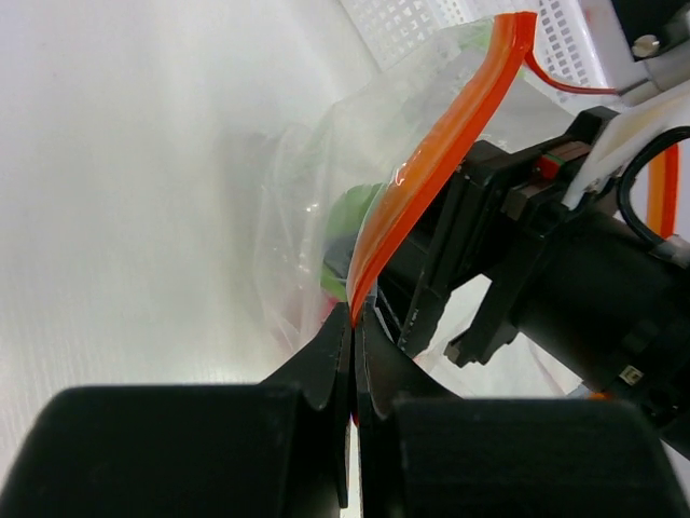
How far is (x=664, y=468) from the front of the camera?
0.03 meters

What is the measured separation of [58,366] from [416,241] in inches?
8.45

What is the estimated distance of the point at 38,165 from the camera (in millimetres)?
237

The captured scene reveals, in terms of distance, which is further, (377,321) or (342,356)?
(377,321)

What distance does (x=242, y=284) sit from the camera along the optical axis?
1.006 ft

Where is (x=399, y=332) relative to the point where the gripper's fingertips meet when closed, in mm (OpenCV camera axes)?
(19, 11, 27)

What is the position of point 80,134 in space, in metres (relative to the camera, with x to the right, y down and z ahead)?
(-0.163, -0.075, 0.251)

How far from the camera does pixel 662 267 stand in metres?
0.14

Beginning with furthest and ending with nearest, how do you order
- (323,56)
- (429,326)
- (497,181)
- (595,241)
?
(323,56), (429,326), (595,241), (497,181)

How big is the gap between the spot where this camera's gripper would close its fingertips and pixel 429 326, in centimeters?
4.0

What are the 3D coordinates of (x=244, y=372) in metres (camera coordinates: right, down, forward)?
(-0.076, 0.081, 0.301)

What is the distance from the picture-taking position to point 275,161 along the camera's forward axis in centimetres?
33.1

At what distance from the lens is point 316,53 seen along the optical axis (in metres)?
0.37

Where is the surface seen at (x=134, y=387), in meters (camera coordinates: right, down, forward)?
(-0.018, 0.011, 0.035)

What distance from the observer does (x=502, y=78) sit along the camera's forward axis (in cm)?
11.8

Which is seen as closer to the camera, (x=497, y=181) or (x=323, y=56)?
(x=497, y=181)

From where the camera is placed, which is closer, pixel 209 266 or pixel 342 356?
pixel 342 356

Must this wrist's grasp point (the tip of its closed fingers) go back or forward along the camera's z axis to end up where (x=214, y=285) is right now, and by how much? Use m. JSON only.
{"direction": "forward", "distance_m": 0.144}

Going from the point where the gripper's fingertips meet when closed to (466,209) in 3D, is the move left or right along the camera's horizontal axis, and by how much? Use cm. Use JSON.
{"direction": "right", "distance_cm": 3.4}

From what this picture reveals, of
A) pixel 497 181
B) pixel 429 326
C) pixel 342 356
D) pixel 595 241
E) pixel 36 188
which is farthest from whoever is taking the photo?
pixel 36 188

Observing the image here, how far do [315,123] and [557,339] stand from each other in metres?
0.28

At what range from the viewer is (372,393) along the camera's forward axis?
0.07m

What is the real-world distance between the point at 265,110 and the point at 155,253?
0.463ft

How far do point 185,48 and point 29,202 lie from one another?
14.8 cm

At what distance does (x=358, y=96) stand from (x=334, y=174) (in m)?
0.08

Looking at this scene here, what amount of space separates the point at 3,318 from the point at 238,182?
0.16 meters

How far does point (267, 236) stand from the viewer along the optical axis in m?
0.32
